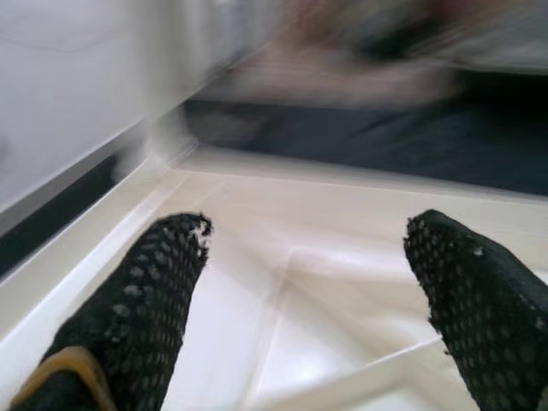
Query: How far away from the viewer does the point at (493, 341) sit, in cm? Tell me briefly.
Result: I'd estimate 6.4 cm.
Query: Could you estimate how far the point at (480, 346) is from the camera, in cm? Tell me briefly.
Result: Roughly 6.7 cm from the viewpoint.
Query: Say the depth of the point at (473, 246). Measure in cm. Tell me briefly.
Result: I'd say 7.3 cm.
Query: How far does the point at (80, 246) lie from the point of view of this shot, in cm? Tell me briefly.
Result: Its depth is about 26.8 cm.
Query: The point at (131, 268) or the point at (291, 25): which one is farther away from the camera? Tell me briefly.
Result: I think the point at (291, 25).
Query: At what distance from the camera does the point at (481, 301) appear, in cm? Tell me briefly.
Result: It's 6.7 cm away.
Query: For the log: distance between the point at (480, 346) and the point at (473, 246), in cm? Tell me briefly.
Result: About 2.0 cm apart.
